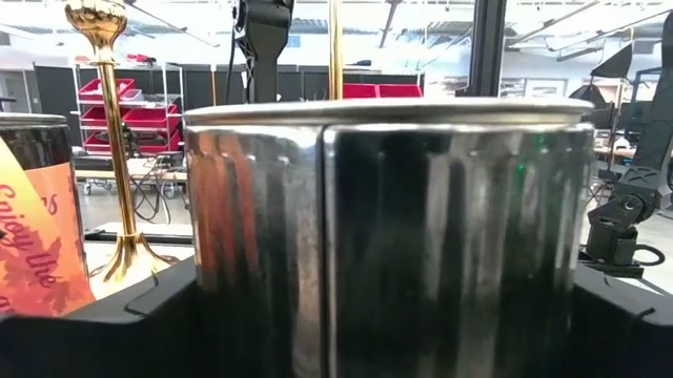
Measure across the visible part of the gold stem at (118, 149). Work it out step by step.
Actual size ≈ 9.4 cm
Opposite edges: (105, 62), (131, 234)
Size in the image = √((131 - 105)² + (234 - 62)²) = 174 px
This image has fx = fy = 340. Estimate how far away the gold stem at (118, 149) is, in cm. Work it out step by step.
Distance from the camera = focal length · actual size / size in the image = 340 · 9.4 / 174 = 18.4 cm
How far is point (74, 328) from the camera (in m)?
0.045
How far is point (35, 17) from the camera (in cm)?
403.7
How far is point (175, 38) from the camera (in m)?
4.414
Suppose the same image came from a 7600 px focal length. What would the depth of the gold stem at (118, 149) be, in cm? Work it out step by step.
Distance from the camera = focal length · actual size / size in the image = 7600 · 9.4 / 174 = 410.6 cm
